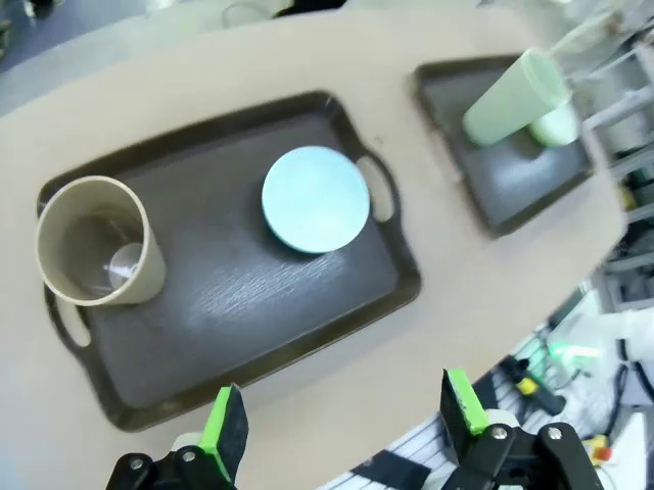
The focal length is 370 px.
the surface at column 603, row 192 depth from viewpoint:
644 mm
depth gap the surface at column 506, row 100 vs the surface at column 197, row 328:
62 mm
the surface at column 71, row 17 depth value:
1234 mm
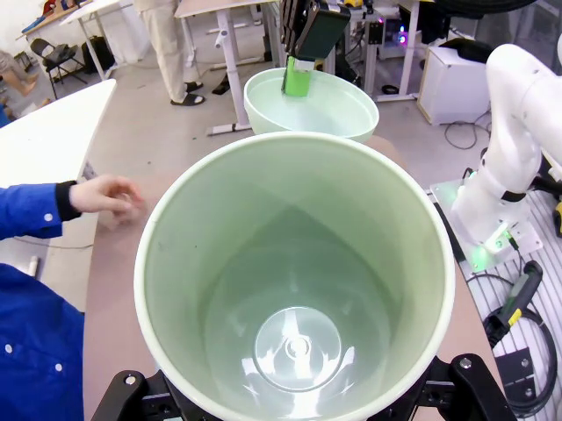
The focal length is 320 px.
the surface at column 185, row 70 depth from viewpoint:
2670 mm
depth gap the surface at column 407, row 106 vs the surface at column 377, row 40:
468 mm
the surface at column 115, row 253 depth value:
500 mm
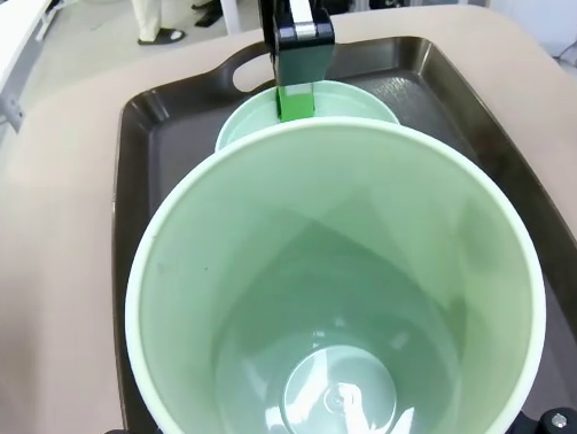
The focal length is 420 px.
the surface at column 556, row 376 depth from viewpoint:
200 mm
the surface at column 137, row 55 depth value:
2158 mm
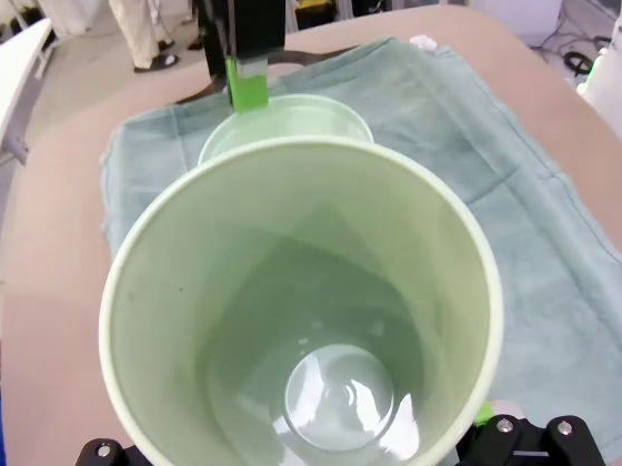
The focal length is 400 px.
the surface at column 413, row 29 depth from viewpoint:
420 mm
the surface at column 164, row 123 depth value:
340 mm
